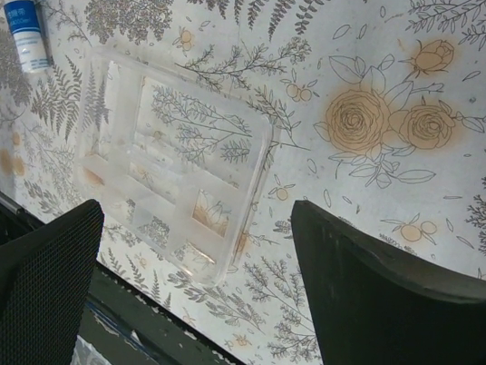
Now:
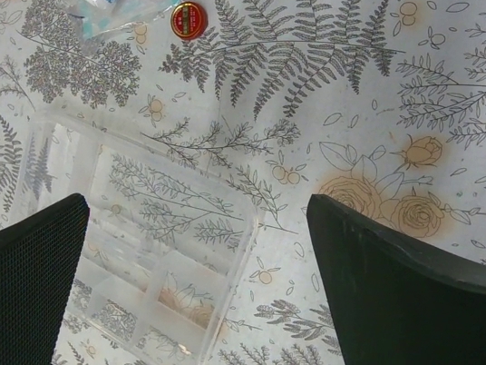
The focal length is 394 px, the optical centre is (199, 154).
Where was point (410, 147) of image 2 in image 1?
[419, 53]
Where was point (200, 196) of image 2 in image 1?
[224, 118]
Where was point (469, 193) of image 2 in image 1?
[483, 98]
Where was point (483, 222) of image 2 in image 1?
out of view
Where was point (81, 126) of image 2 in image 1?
[128, 62]
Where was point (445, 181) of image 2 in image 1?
[457, 86]
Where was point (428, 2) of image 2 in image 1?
out of view
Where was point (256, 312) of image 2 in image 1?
[274, 228]
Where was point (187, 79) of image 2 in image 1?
[210, 8]
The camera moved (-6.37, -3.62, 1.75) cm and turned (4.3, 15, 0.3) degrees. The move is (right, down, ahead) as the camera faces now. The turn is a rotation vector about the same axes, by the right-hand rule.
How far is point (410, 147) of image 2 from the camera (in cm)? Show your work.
Match in image 1: (419, 53)
Lens distortion: small
Without the rotation = (419, 53) rotated by (-4.3, -15, -0.3) degrees = (296, 92)
Shift in x = 296 − 410 = -114 px
Pixels from centre = 296 − 199 = 97 px
Depth = (focal length × move right − pixels from centre × move ahead) ÷ shift = (394 × (-6.37) − 97 × 1.75) ÷ (-114) = (-2509.78 − 169.75) ÷ (-114) = -2679.53 ÷ (-114) = 23.5 cm
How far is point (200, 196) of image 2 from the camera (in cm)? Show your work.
Match in image 1: (224, 118)
Lens distortion: small
Without the rotation = (224, 118) rotated by (-4.3, -15, -0.3) degrees = (120, 148)
Shift in x = 120 − 200 = -80 px
Pixels from centre = 120 − 199 = -79 px
Depth = (focal length × move right − pixels from centre × move ahead) ÷ shift = (394 × (-6.37) − (-79) × 1.75) ÷ (-80) = (-2509.78 − (-138.25)) ÷ (-80) = -2371.53 ÷ (-80) = 29.6 cm
